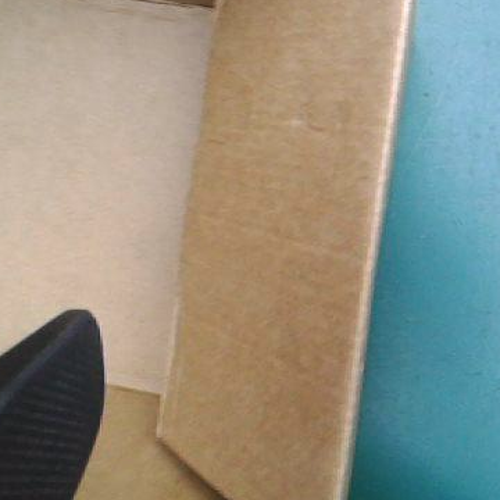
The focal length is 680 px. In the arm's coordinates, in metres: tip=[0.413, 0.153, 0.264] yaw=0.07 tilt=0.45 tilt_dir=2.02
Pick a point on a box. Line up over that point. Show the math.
Box: at (134, 82)
Going straight down, the gripper lands at: (356, 313)
Offset right in the picture ≈ -0.112 m
Offset up in the picture ≈ 0.085 m
Picture right, in the arm's axes = (cos(yaw), sin(yaw)) = (cos(0.07), sin(0.07)) = (0.998, 0.070)
Picture up, in the arm's axes = (-sin(yaw), cos(yaw)) = (-0.070, 0.998)
Move = offset right × picture right + offset up × picture up = -0.112 × (0.998, 0.070) + 0.085 × (-0.070, 0.998) = (-0.118, 0.077) m
New position = tip + move = (0.413, 0.153) + (-0.118, 0.077) = (0.295, 0.230) m
Distance to move = √((-0.118)² + 0.077²) = 0.141 m
Lined up before moving (within 0.02 m)? 0.141 ≥ 0.02, so no
